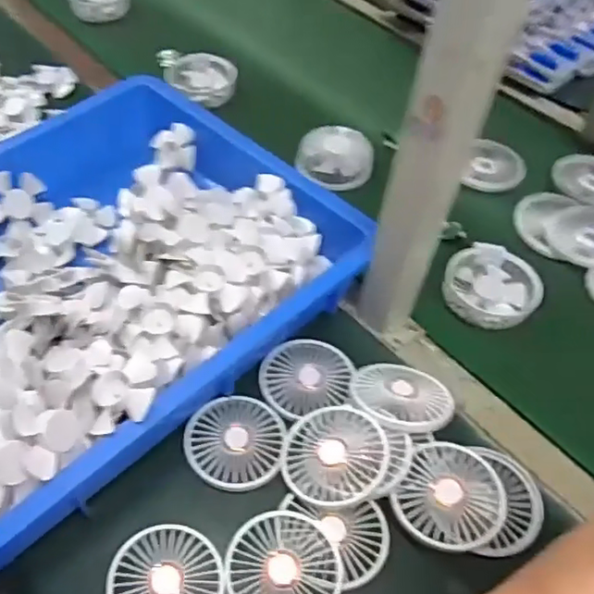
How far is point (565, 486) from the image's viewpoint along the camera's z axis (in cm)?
52.6

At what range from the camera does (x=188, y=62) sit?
0.85 metres

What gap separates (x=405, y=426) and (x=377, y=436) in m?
0.03

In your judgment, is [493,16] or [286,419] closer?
[493,16]

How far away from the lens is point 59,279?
55.0 cm

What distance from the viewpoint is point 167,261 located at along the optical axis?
55.5 centimetres

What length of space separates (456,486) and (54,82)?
71.0 cm

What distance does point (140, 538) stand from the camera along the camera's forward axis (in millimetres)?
451

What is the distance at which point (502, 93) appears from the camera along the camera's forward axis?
2.932ft

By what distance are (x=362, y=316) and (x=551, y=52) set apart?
21.04 inches

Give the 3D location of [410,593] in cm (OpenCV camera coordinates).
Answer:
(8.5, 23.0, 45.2)

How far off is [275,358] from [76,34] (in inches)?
27.99

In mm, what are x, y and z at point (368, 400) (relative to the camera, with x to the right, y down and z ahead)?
(59, 92, 521)

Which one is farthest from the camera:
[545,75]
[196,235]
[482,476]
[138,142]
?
[545,75]

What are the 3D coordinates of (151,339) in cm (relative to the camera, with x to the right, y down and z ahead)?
(-12.7, 3.8, 50.0)

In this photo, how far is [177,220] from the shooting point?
1.843 ft

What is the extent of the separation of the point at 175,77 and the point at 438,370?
0.53 meters

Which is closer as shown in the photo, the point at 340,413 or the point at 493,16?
the point at 493,16

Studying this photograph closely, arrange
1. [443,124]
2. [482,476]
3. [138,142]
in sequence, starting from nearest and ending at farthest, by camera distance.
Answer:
[443,124] < [482,476] < [138,142]

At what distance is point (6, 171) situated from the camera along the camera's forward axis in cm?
63.1

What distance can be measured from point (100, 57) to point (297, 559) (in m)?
0.85

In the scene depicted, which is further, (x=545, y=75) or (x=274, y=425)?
(x=545, y=75)

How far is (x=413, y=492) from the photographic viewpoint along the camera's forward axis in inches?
18.98
